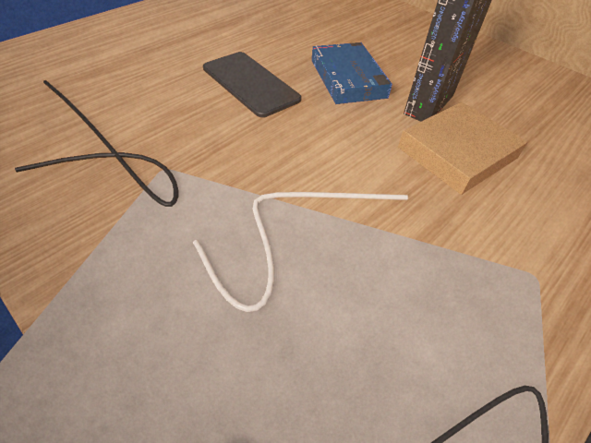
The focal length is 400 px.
depth to the phone at (252, 84) (millimeters): 566
depth to the point at (293, 371) (millimeters): 320
depth to the box at (350, 73) (millimeters): 566
depth to the point at (222, 22) (millimeters): 701
depth to the point at (492, 171) (millimeters): 470
depth to the point at (338, 365) (millimeters): 325
depth at the point at (317, 70) (millimeters): 611
sensor-to-point at (548, 167) distance (millimeters): 495
